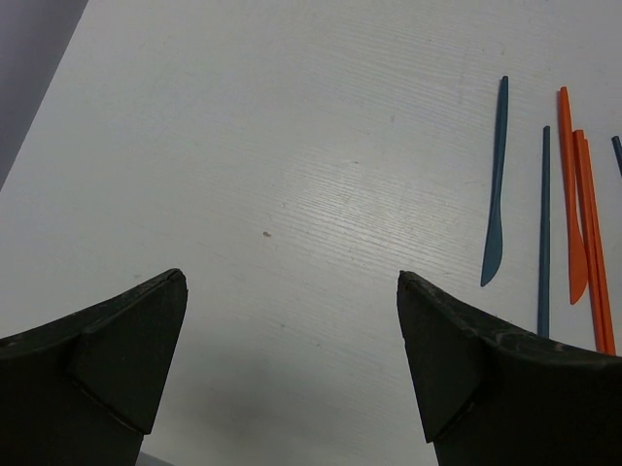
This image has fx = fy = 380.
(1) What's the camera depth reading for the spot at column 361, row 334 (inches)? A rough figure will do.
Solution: 13
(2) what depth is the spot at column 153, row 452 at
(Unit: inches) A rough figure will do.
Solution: 12
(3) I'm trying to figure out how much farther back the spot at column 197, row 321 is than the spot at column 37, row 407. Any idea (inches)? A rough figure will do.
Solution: 10
